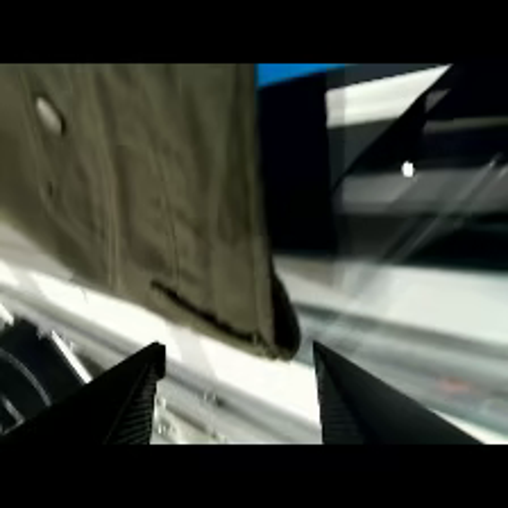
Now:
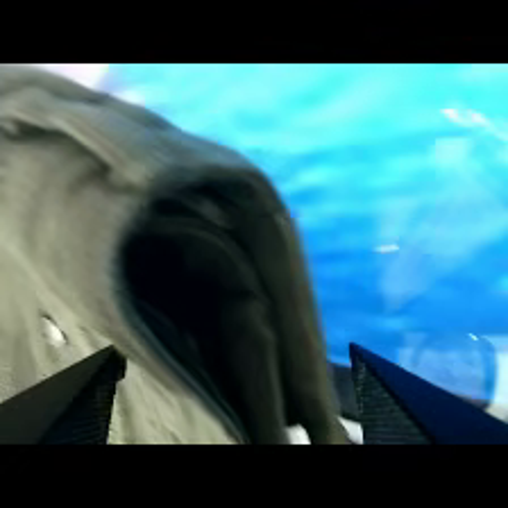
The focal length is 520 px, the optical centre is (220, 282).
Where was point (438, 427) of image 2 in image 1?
on the gripper
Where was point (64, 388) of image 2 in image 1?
on the gripper
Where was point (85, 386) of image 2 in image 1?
on the gripper
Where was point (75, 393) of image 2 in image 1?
on the gripper
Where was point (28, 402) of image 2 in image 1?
on the gripper
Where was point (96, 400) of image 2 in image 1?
on the gripper
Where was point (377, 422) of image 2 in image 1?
on the gripper
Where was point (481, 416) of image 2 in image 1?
on the gripper
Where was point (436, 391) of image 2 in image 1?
on the gripper
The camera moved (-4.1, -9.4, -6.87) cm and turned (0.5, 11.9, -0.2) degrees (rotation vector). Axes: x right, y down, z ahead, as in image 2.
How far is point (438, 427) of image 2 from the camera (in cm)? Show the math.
Match in image 1: it moves with the camera, so can't triangulate
Depth ≈ 11.1 cm
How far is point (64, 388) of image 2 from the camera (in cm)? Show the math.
Match in image 1: it moves with the camera, so can't triangulate
Depth ≈ 12.9 cm
